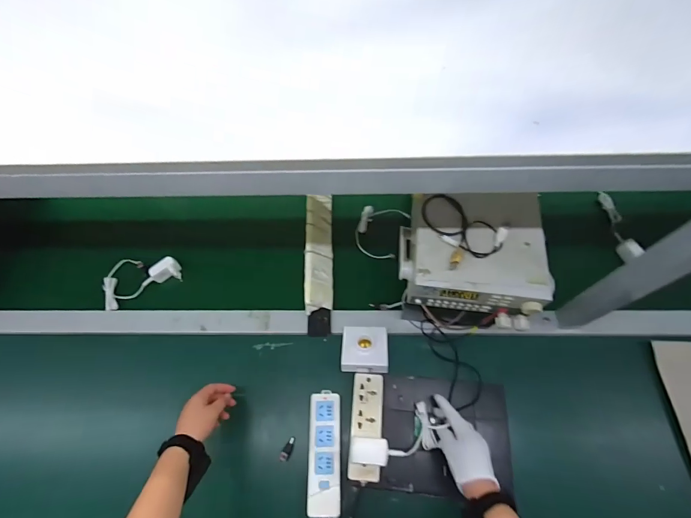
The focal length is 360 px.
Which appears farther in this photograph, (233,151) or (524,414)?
(524,414)

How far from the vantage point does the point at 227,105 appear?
686 millimetres

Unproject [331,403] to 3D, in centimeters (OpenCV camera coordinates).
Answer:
(-2.6, 26.6, 65.8)

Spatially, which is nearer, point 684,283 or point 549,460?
point 549,460

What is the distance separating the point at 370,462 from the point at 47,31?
88.6cm

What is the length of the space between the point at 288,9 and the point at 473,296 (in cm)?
55.1

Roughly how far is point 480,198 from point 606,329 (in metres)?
1.01

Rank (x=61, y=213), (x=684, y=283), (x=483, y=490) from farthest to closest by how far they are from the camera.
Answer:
(x=684, y=283) > (x=61, y=213) > (x=483, y=490)

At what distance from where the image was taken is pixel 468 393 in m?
0.66

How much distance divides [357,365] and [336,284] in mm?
238

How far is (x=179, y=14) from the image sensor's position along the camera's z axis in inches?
23.18

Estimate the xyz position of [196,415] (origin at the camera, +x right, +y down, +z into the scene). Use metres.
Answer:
(-0.241, 0.253, 0.577)

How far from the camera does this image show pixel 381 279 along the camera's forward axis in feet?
2.75

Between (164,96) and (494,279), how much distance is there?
0.70 metres

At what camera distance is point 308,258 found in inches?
30.33

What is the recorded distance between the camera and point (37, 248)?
887 millimetres

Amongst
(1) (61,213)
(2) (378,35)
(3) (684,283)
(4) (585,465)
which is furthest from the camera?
(3) (684,283)

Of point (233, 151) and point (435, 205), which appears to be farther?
point (233, 151)

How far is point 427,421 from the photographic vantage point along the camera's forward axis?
0.63 m

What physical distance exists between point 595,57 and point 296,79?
0.45 m

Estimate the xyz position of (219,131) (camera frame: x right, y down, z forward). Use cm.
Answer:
(-25.4, -25.8, 72.1)

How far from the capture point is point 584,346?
717 mm

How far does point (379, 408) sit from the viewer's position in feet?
2.07
